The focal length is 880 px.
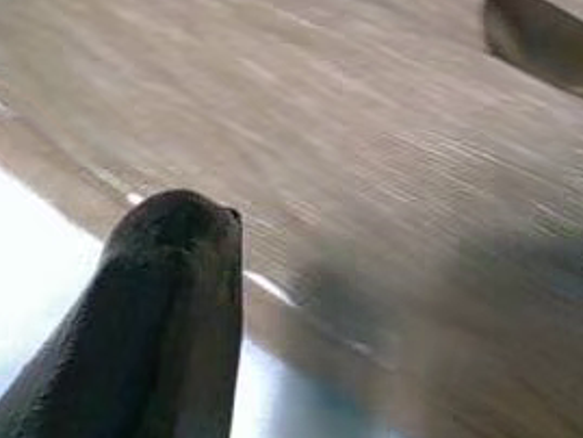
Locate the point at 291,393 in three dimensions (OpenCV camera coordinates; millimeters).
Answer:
(0, 33, 167)

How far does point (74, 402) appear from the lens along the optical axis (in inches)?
2.56

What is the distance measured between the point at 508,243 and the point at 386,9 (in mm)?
96

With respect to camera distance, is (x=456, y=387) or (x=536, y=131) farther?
(x=536, y=131)

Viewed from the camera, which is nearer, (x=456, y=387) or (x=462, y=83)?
(x=456, y=387)

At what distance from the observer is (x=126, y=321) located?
0.071 meters

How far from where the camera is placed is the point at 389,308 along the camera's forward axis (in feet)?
0.582

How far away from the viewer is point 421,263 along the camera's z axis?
18.6 centimetres

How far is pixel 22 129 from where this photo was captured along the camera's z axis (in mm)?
210

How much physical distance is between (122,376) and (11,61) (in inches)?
7.04

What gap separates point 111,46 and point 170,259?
166mm

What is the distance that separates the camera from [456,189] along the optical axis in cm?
20.1

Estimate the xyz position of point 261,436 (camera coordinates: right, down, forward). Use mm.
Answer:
(-5, 40, 163)

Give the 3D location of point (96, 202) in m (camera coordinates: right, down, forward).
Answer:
(-0.043, -0.004, 0.197)

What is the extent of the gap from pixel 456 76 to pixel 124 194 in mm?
94

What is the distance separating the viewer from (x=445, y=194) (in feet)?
0.655

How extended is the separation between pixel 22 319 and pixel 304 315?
58 mm

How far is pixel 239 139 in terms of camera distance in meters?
0.211

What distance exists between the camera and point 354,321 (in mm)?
175

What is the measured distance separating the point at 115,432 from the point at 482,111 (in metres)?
0.176
